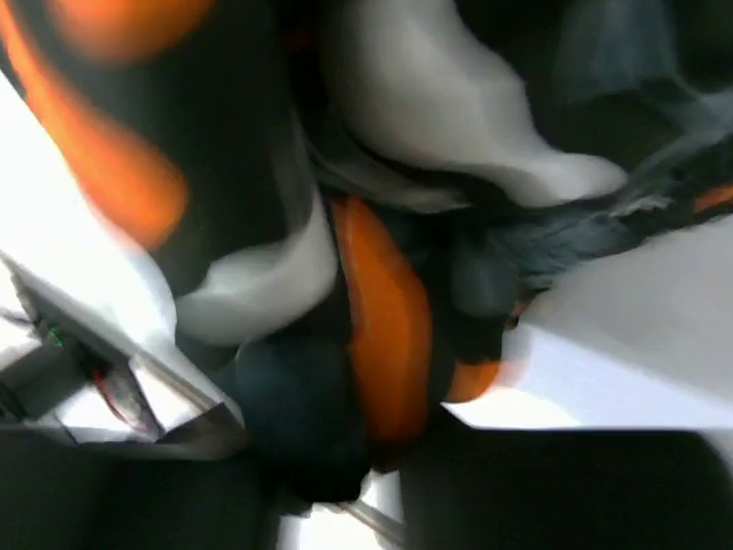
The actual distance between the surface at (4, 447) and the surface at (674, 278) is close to 11.4 cm.
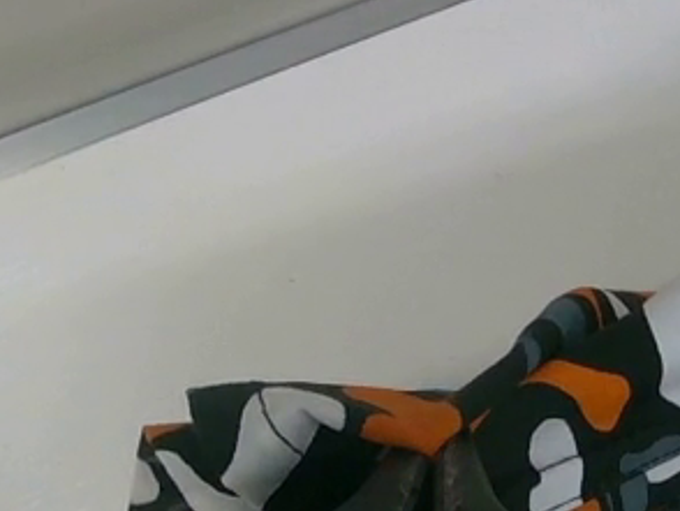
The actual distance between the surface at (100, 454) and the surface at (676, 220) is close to 31.5 cm.
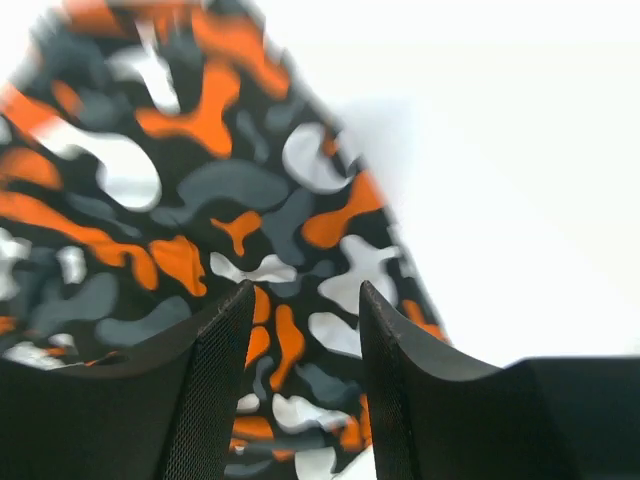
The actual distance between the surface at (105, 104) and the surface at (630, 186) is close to 36.6 cm.
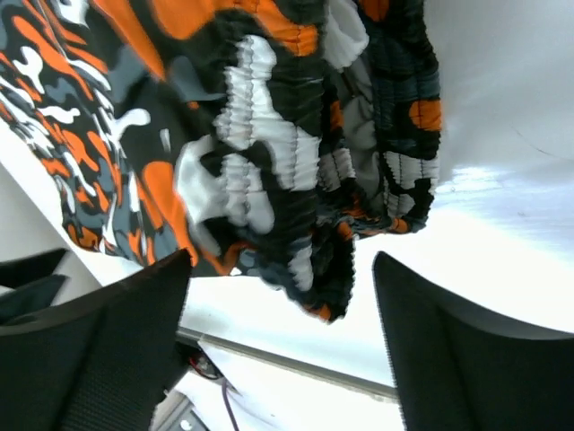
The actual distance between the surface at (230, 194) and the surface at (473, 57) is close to 10.2 cm.
